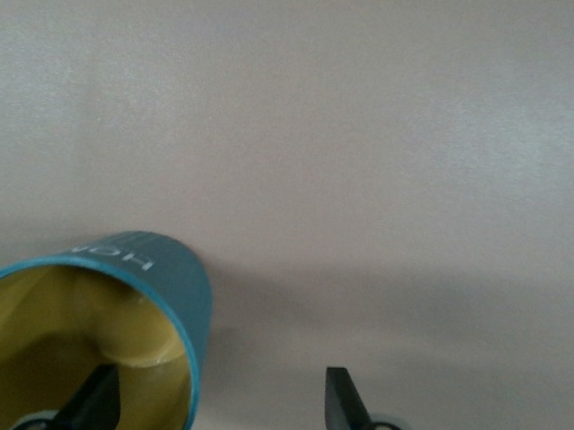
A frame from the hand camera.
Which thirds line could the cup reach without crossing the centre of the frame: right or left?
left
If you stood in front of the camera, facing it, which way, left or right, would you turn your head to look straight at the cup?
right
